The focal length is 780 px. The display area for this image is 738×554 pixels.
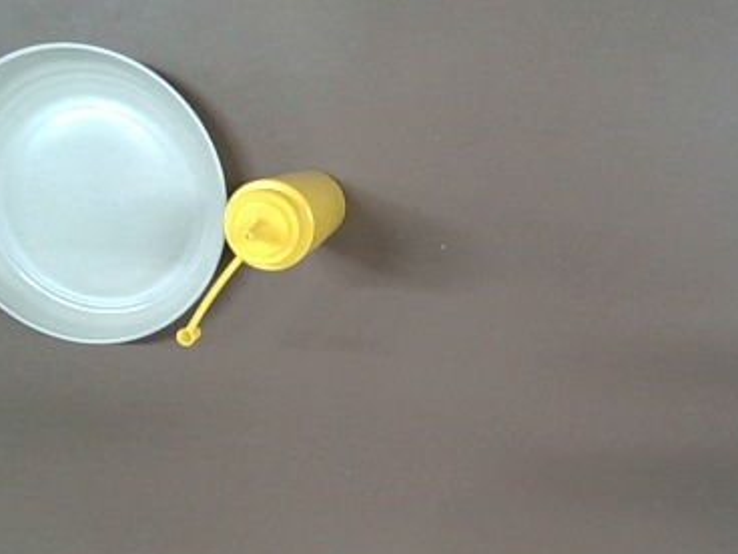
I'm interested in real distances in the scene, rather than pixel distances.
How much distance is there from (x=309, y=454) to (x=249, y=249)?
0.23 metres

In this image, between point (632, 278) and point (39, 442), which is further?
point (39, 442)

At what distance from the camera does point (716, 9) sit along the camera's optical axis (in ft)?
1.64

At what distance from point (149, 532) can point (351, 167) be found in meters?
0.33

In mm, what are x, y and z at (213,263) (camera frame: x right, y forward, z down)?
(-105, 546, -8)

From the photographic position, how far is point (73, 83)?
551 millimetres

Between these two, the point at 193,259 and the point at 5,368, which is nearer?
the point at 193,259

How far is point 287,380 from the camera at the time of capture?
1.899 feet

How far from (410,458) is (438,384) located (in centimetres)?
6.3

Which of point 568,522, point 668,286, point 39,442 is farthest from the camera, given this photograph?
point 39,442

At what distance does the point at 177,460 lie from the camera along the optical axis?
1.972 ft

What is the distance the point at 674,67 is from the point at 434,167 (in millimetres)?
172

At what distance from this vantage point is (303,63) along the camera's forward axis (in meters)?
0.54

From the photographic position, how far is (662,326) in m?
0.54

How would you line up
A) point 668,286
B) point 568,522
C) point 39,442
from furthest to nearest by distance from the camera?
point 39,442 → point 568,522 → point 668,286

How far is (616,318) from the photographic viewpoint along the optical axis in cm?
54.0

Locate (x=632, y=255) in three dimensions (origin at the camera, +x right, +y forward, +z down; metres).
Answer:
(0.184, 0.532, -0.015)

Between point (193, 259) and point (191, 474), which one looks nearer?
point (193, 259)

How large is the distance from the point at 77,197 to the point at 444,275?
10.30 inches

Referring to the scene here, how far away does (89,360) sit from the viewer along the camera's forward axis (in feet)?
1.95

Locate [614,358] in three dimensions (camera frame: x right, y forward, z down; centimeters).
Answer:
(17.8, 54.5, 5.9)

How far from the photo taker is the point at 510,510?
1.888ft

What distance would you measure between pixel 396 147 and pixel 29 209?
26.1 cm
